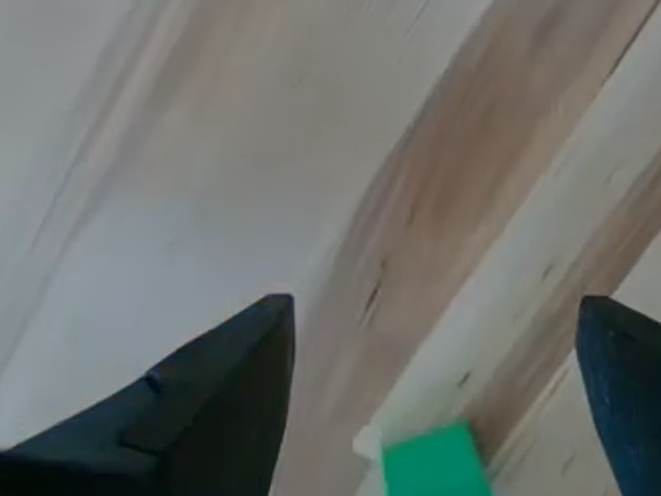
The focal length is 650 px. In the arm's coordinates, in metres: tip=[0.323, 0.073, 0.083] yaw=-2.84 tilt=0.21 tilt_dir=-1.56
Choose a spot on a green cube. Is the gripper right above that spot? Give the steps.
Green cube: pixel (441, 491)
Spot straight below the gripper: (403, 228)
Error right in the image ≈ 0.010 m
Error up in the image ≈ -0.076 m
Image right, in the arm's axes = (cos(yaw), sin(yaw)) = (cos(-2.84), sin(-2.84)) = (-0.955, -0.297)
Image up, in the arm's axes = (-sin(yaw), cos(yaw)) = (0.297, -0.955)
Move = error right * image right + error up * image up = 0.010 * (-0.955, -0.297) + (-0.076) * (0.297, -0.955) = (-0.032, 0.070) m
Target = tip + move = (0.323, 0.073) + (-0.032, 0.070) = (0.291, 0.143) m
Distance to move = sqrt((-0.032)^2 + 0.070^2) = 0.077 m
Lined up (within 0.02 m)? 0.077 >= 0.02, so no
